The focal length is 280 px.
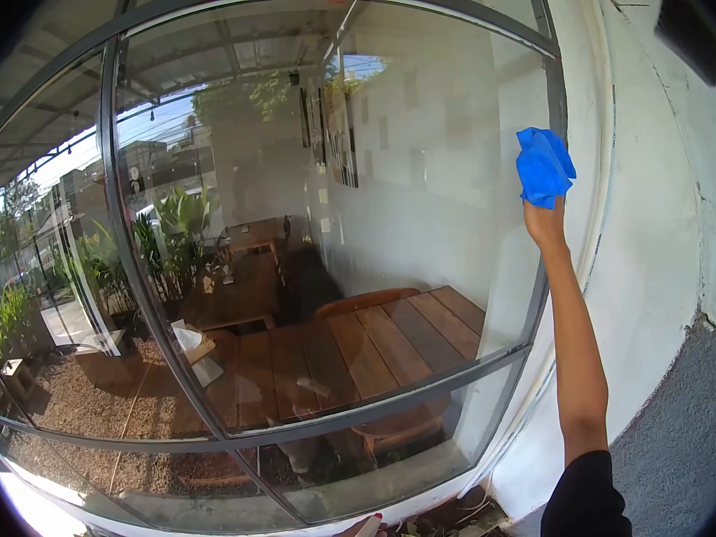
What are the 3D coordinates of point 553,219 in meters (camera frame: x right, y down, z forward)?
(0.250, -0.065, 0.283)

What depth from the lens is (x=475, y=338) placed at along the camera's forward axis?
76.3cm

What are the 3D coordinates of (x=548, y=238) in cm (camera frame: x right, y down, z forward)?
(24.6, -4.0, 29.2)

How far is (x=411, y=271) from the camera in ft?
4.478

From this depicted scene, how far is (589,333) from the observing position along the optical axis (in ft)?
0.818

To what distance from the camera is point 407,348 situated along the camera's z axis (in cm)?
75.4

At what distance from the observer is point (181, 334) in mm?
625

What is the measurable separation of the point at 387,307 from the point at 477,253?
14.42 inches

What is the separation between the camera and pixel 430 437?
119.0 cm

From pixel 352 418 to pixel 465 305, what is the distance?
659mm

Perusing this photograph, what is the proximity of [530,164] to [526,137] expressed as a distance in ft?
0.142

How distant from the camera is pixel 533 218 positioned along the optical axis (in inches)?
11.77

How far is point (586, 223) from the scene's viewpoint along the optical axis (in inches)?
16.01

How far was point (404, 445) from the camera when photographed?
46.18 inches

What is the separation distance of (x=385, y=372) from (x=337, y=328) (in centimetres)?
24.6

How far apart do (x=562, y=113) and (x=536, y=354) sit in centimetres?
50.2

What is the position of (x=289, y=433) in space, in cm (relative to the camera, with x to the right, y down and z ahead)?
(-11.3, 26.6, 37.8)
